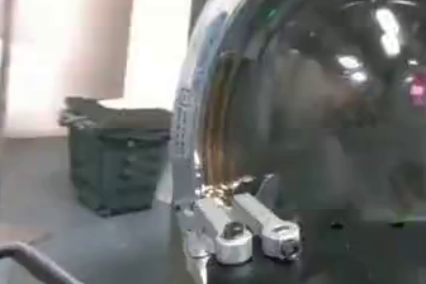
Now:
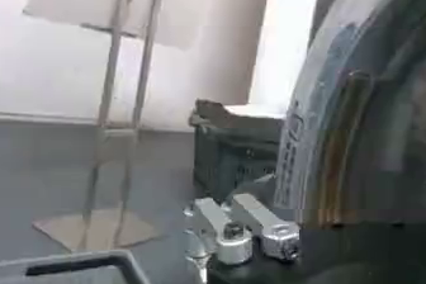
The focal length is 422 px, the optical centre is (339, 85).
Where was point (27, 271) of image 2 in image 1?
out of view
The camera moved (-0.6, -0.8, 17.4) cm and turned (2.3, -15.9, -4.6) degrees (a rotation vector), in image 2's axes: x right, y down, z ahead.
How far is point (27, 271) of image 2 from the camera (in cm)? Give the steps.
Match in image 1: out of view, so can't triangulate
Depth by eye: about 72.2 cm
